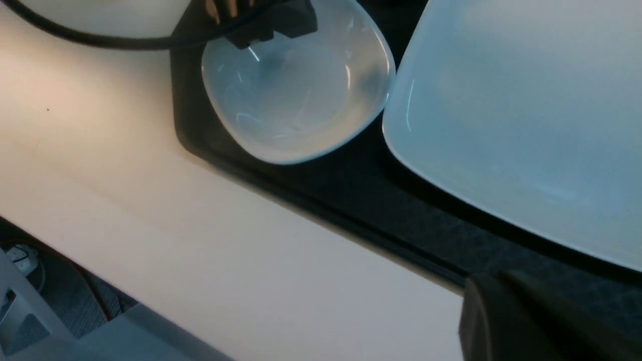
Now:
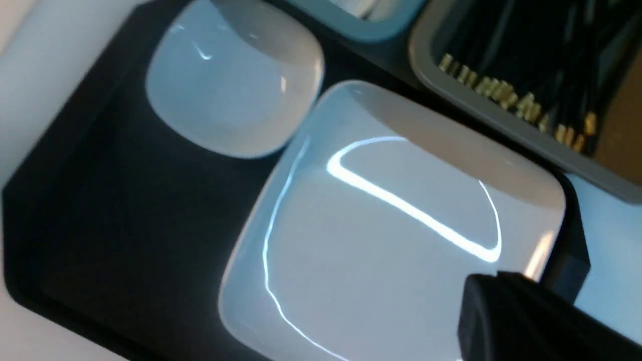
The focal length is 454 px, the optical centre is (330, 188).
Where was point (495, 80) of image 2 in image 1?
out of view
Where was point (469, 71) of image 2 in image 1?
out of view
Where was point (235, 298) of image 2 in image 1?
[404, 137]
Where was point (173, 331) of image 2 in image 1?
[338, 179]
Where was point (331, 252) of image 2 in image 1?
[513, 85]
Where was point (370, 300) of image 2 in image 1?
[570, 137]
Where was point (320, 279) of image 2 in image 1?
[502, 116]
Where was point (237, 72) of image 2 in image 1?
out of view
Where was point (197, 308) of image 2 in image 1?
[362, 154]
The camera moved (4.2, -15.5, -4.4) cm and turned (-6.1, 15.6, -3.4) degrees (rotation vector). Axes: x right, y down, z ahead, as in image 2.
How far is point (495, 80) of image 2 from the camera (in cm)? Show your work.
Match in image 1: out of view, so can't triangulate
Depth by eye ≈ 40.8 cm
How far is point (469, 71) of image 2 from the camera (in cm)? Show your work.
Match in image 1: out of view, so can't triangulate
Depth by eye ≈ 40.8 cm
